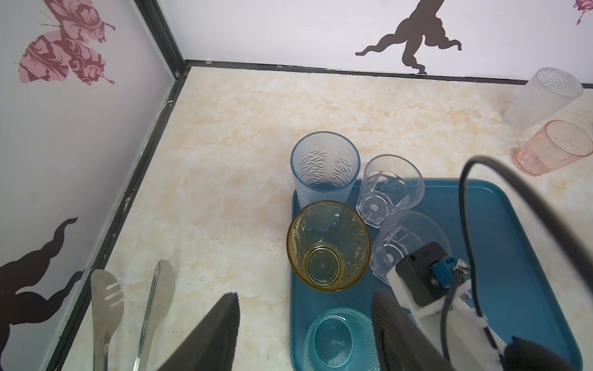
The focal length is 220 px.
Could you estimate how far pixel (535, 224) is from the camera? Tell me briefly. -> 15 inches or so.
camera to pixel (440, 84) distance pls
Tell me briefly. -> 21 inches.
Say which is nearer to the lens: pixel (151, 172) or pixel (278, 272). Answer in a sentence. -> Pixel (278, 272) is closer.
